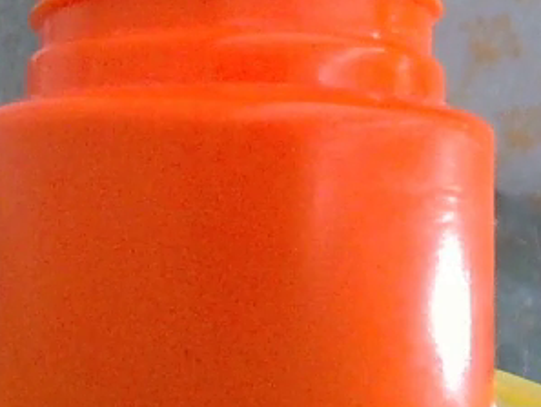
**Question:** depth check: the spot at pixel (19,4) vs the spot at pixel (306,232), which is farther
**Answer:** the spot at pixel (19,4)

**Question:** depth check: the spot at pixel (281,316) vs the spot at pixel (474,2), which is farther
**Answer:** the spot at pixel (474,2)

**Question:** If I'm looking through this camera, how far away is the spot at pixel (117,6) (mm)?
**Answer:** 61 mm

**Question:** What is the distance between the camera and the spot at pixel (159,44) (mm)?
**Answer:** 58 mm

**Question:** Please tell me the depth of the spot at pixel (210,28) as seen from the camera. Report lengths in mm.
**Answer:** 59 mm

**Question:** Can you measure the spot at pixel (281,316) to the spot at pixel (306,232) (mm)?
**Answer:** 6 mm

